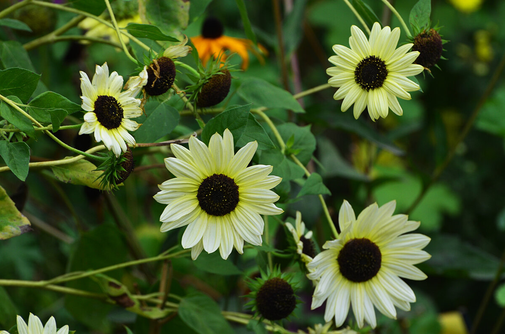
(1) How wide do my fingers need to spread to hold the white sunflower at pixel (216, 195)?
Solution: approx. 7 cm
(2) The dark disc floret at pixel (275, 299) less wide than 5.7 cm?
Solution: yes
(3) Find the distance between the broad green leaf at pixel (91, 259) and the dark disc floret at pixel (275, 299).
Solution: approx. 19 cm
